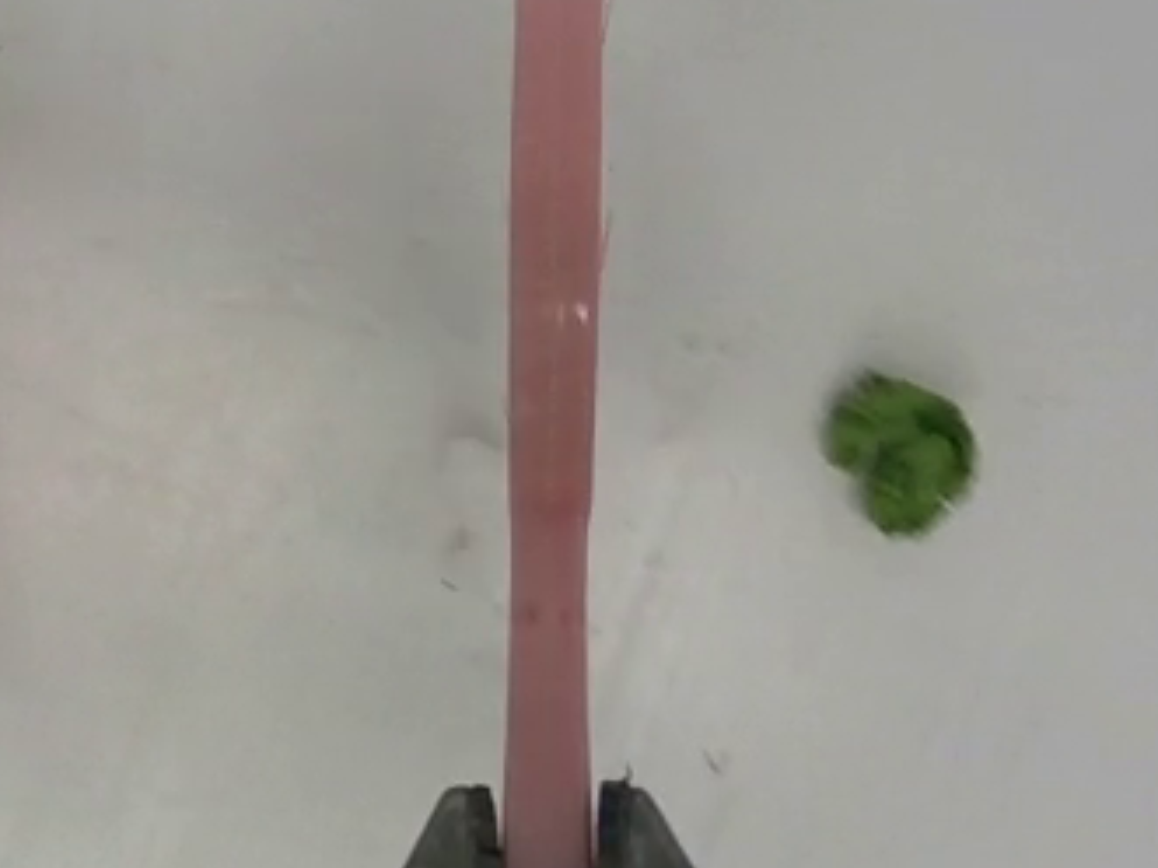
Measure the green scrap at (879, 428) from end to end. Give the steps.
True size: about 4.0 cm
Opposite edges: (839, 388), (953, 502)
Apparent size = sqrt((953 - 839)^2 + (502 - 388)^2) = 161 px
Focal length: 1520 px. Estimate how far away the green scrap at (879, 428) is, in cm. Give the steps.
Depth = focal length * true size / apparent size = 1520 * 4.0 / 161 = 37.8 cm
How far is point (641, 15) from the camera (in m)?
0.362
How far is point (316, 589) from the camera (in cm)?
37.4
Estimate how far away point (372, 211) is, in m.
0.363
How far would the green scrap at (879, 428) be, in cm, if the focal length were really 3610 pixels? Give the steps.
Depth = focal length * true size / apparent size = 3610 * 4.0 / 161 = 89.7 cm
